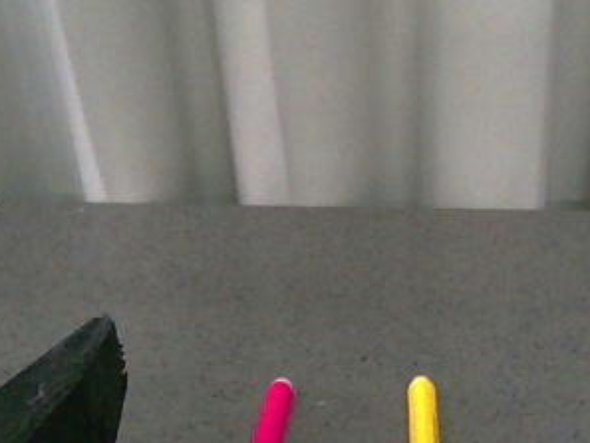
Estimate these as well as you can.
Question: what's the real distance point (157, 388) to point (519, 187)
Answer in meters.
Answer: Roughly 0.330 meters.

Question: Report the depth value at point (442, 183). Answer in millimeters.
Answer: Roughly 658 millimeters.

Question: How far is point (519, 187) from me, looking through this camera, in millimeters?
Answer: Roughly 639 millimeters.

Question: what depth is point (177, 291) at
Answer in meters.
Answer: Roughly 0.572 meters.

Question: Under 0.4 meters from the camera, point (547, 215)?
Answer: No.

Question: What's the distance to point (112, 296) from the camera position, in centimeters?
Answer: Roughly 57.1 centimeters.

